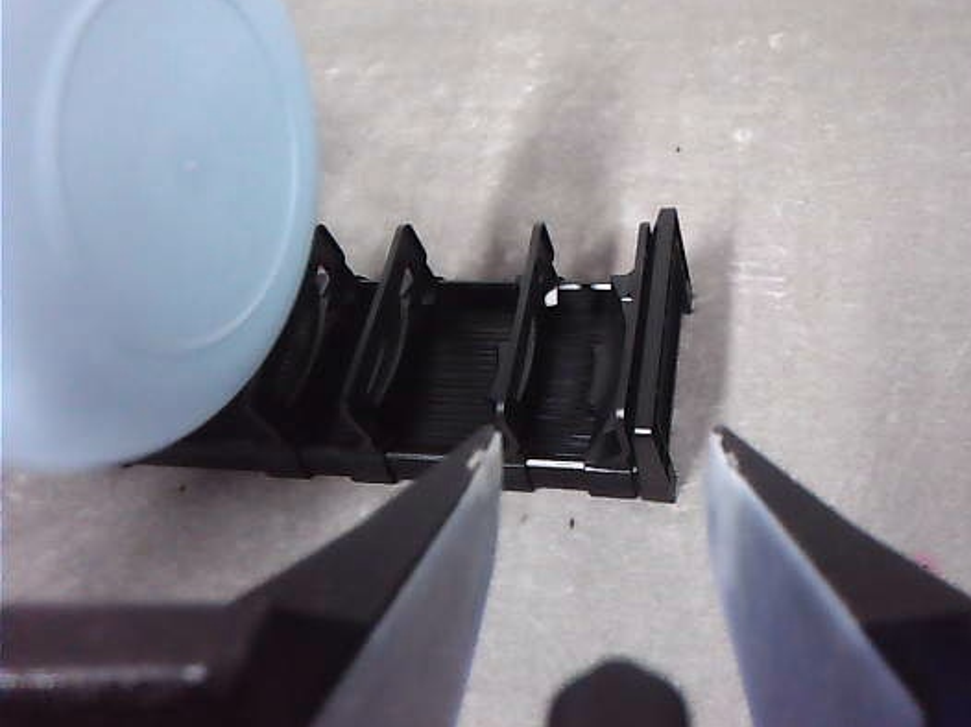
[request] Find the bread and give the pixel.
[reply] I can't spot any bread.
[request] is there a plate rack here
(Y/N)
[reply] Y
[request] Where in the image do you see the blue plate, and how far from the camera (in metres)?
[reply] column 141, row 161, 0.252m
